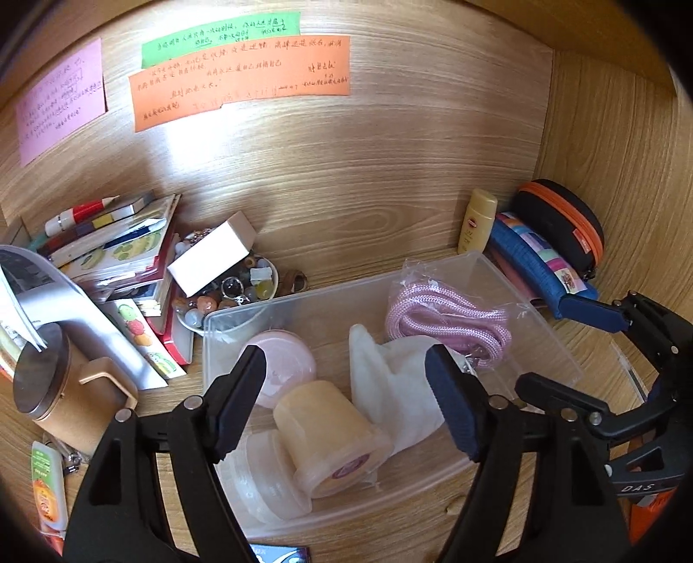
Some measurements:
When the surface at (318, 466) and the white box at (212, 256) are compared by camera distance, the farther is the white box at (212, 256).
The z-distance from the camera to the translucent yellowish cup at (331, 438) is thirteen centimetres.
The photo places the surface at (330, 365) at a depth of twenty-four centimetres.
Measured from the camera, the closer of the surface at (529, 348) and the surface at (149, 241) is the surface at (149, 241).
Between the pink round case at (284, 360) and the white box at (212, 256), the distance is ten centimetres.
